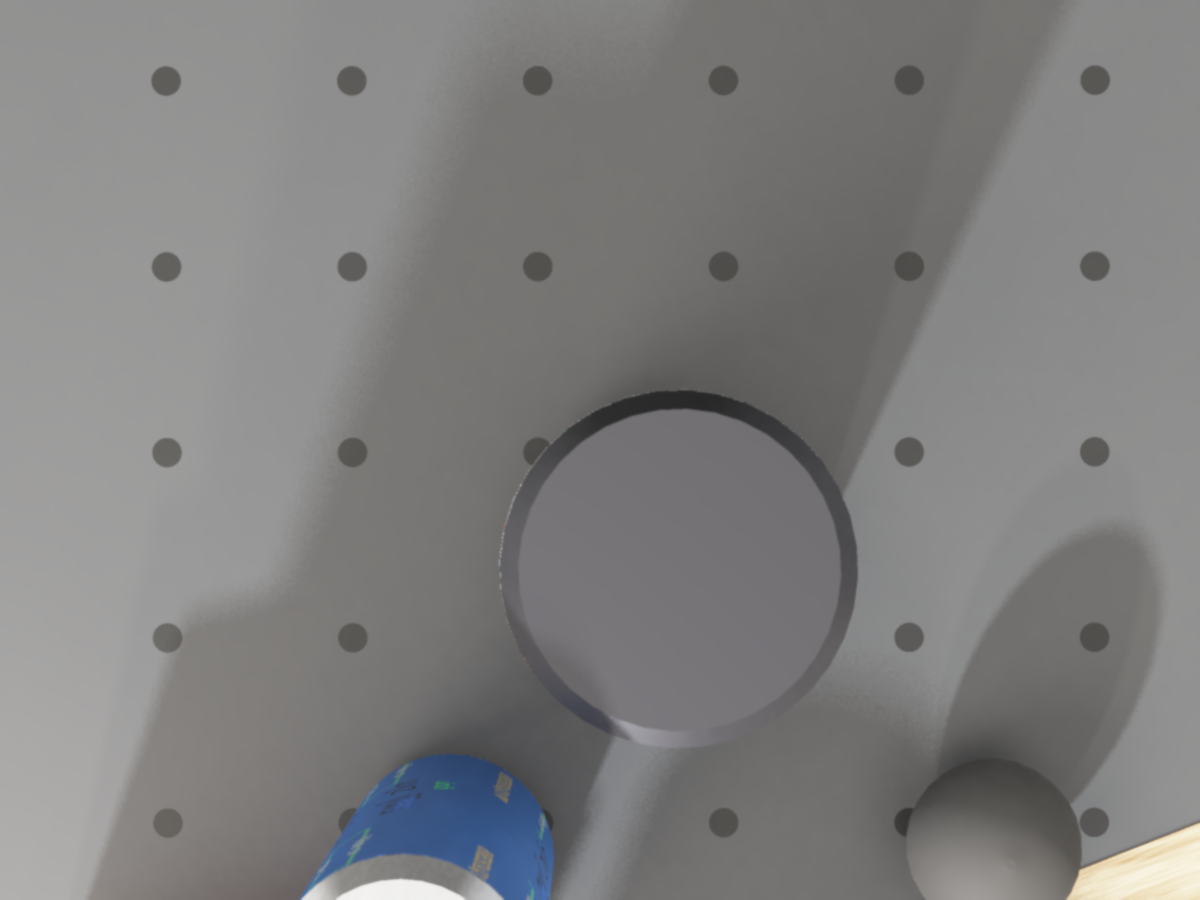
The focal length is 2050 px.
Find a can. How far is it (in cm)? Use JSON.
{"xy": [678, 568], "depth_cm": 41.9}
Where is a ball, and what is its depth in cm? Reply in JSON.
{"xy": [993, 835], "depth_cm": 48.7}
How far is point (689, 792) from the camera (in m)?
0.530
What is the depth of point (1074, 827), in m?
0.498
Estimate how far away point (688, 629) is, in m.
0.419
